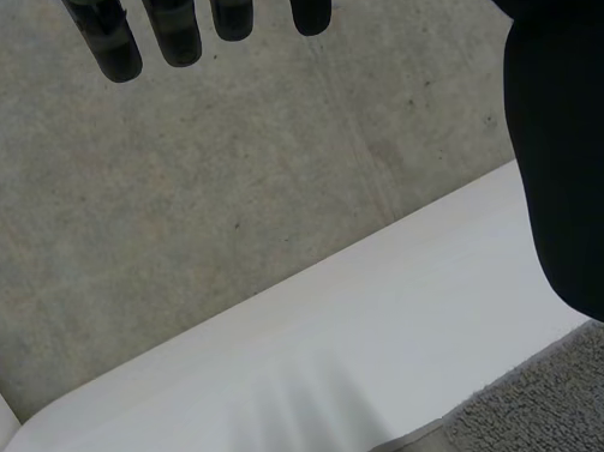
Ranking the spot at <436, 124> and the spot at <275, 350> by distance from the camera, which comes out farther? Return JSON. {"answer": "spot at <436, 124>"}
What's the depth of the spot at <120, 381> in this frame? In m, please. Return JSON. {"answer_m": 0.601}
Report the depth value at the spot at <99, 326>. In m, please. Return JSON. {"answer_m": 0.640}
